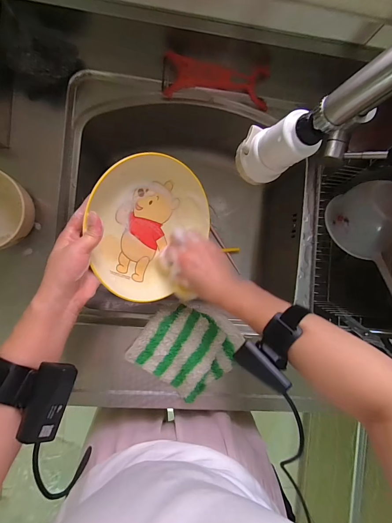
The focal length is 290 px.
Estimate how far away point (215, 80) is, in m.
0.44
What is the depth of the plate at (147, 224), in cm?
41.8
